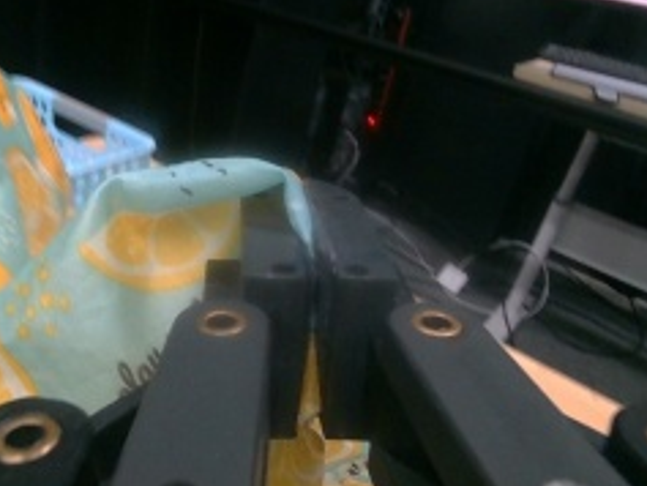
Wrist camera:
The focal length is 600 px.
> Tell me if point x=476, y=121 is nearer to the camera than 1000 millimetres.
no
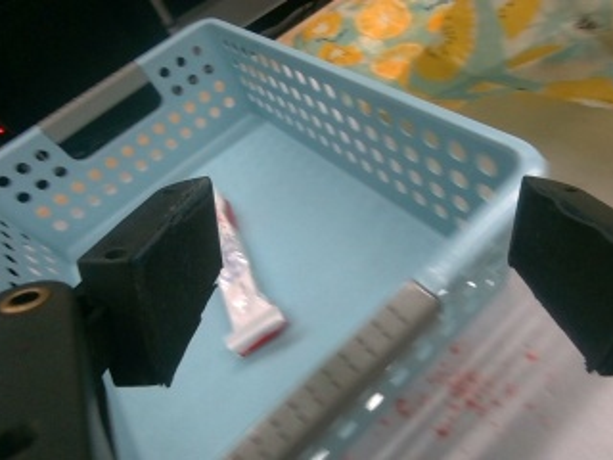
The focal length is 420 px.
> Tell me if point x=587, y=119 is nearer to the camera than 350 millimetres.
yes
